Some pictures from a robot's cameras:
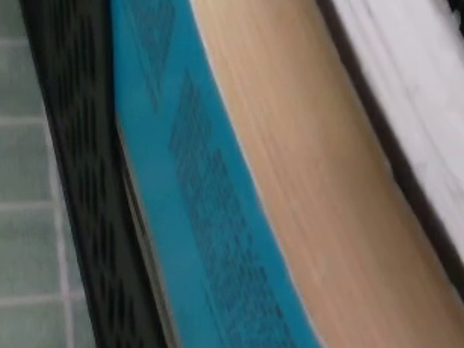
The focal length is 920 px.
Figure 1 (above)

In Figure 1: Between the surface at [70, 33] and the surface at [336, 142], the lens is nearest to the surface at [336, 142].
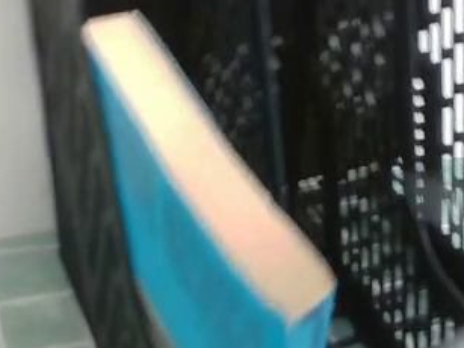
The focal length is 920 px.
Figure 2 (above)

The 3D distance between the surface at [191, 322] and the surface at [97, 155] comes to 4.0 inches.
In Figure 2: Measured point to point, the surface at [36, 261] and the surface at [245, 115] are 9.1 inches apart.
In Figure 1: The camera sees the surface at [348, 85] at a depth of 6.2 inches.
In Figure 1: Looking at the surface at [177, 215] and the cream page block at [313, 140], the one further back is the surface at [177, 215].
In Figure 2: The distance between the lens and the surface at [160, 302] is 15.8 inches.
